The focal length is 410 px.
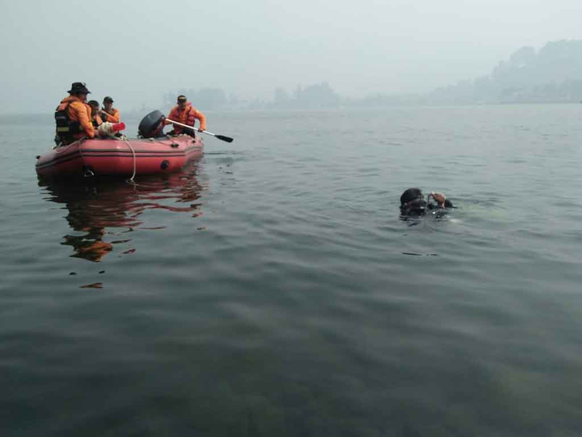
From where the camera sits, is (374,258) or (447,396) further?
(374,258)

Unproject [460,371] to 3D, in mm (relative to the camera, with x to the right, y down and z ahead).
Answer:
(1258, 1131, 3062)

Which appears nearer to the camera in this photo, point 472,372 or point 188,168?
point 472,372

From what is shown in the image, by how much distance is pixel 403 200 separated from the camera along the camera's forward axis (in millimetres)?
7270

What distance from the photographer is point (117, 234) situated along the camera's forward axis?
6449mm

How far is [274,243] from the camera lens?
237 inches

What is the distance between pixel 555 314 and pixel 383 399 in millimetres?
2215

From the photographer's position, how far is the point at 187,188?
33.8 feet

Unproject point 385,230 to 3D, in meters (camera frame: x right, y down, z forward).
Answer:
(1.49, 0.19, 6.57)

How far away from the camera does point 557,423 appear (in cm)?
254

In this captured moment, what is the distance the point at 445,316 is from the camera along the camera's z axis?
3885 mm

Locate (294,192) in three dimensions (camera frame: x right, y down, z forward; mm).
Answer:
(73, -600, 9586)

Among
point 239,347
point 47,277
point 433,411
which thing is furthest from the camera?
point 47,277

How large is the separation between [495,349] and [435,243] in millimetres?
2702

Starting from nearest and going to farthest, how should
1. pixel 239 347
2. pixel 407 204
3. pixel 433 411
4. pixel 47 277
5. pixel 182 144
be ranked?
pixel 433 411, pixel 239 347, pixel 47 277, pixel 407 204, pixel 182 144

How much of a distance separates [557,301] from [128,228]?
599 centimetres

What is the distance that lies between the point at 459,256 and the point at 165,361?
391 cm

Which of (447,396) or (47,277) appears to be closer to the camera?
(447,396)

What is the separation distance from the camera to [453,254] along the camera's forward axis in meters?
5.46

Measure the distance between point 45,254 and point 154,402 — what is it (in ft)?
12.6

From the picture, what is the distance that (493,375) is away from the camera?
3.01 m

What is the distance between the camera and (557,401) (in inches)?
107

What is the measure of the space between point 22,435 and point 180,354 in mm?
1114
